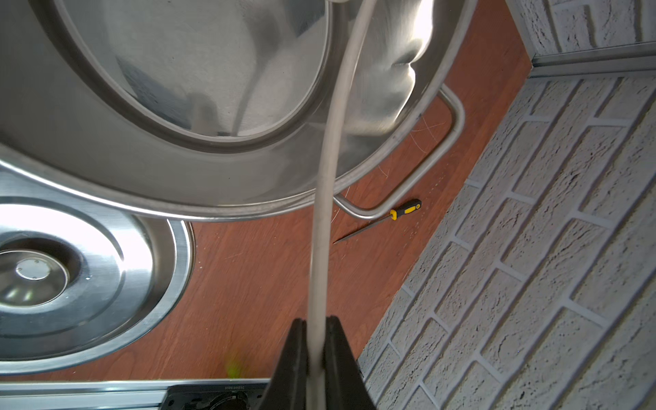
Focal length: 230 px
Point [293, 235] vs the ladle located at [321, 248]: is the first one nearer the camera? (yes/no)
No

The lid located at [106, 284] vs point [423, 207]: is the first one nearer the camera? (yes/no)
Yes

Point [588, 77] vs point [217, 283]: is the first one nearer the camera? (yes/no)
No

